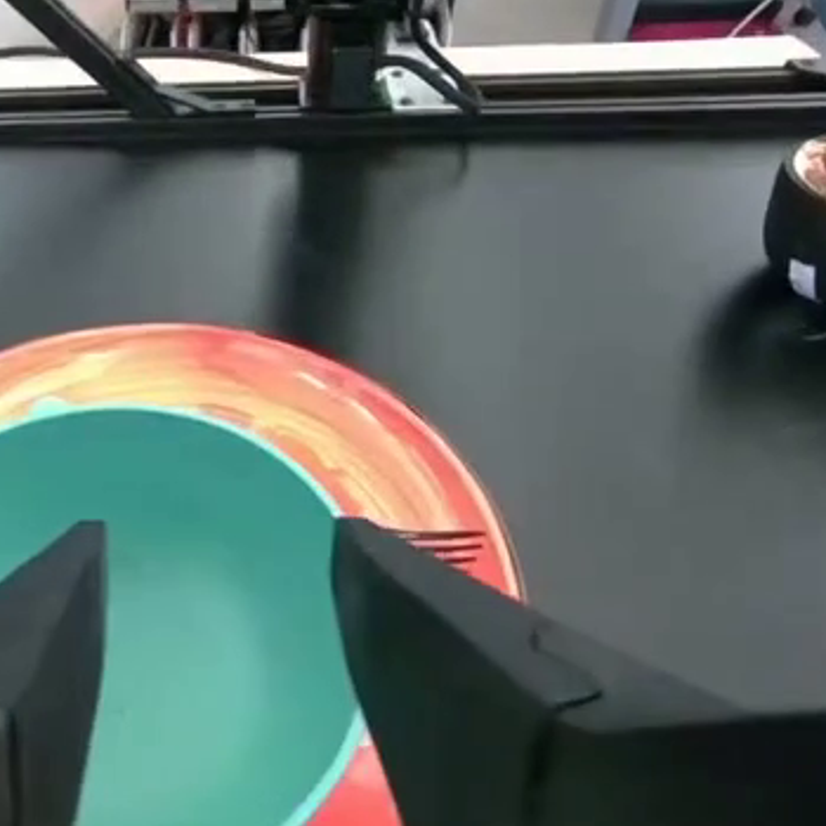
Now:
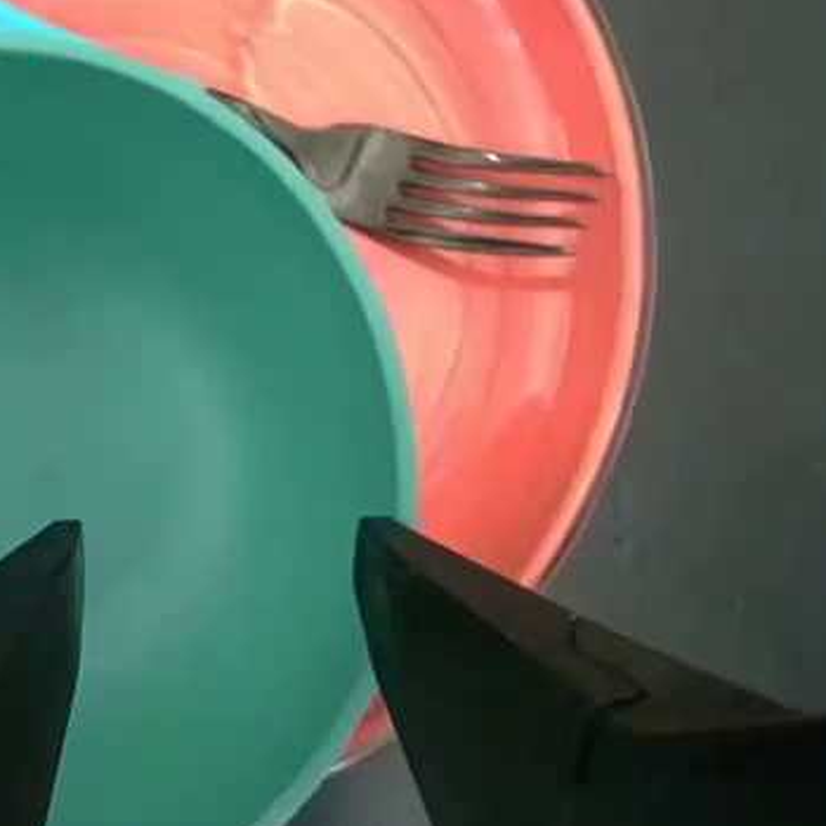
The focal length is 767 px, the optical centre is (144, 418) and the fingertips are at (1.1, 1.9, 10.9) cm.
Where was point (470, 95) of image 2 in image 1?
[404, 502]
